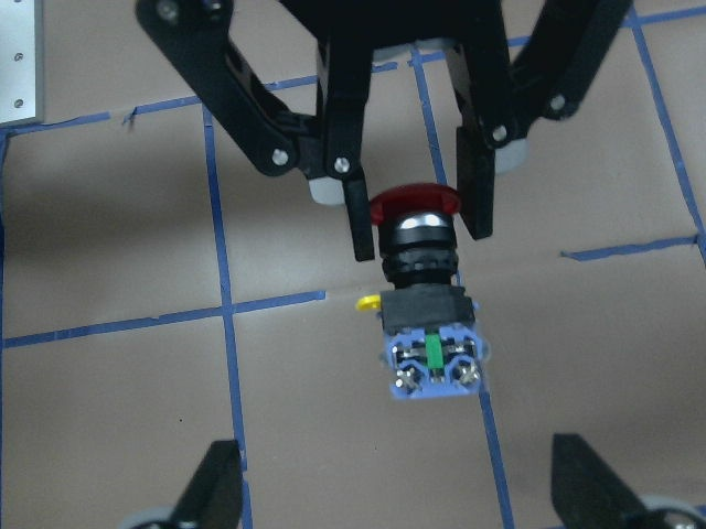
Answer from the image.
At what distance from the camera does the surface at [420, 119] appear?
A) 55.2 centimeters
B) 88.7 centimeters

A) 55.2 centimeters

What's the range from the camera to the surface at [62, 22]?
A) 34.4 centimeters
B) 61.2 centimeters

B) 61.2 centimeters

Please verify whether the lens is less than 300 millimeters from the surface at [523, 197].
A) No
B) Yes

A) No

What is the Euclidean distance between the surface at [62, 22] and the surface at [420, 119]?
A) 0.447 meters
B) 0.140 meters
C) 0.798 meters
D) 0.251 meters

A) 0.447 meters

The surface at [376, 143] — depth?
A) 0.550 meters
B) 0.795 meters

A) 0.550 meters

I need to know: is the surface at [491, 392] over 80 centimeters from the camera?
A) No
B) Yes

A) No

